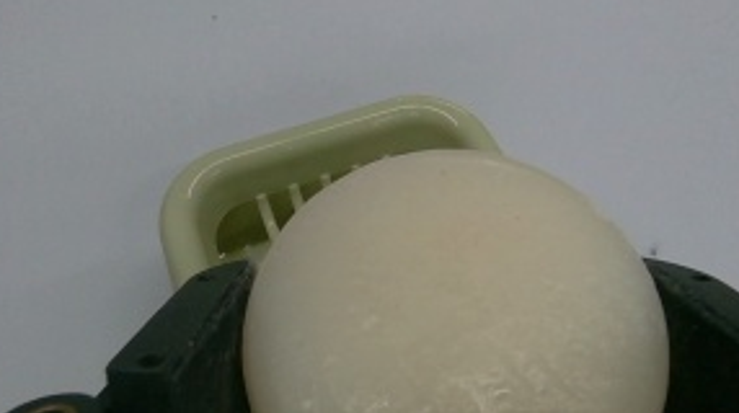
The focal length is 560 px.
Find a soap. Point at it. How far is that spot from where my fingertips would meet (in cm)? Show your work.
Where the fingertips would meet: pixel (433, 300), depth ~ 11.4 cm
Soap: pixel (453, 357), depth ~ 7.1 cm
Ahead = object depth - fingertip depth = 7.1 - 11.4 = -4.3 cm
Right of the fingertips ~ -0.1 cm
Down from the fingertips ~ 0.4 cm
Straight-line distance = sqrt(ahead**2 + right**2 + down**2) = sqrt((-4.3)**2 + (-0.1)**2 + 0.4**2) = 4.3 cm
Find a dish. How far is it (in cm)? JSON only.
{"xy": [228, 200], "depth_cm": 14.1}
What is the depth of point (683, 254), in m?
0.17
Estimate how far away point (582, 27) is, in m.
0.21
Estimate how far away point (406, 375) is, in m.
0.07
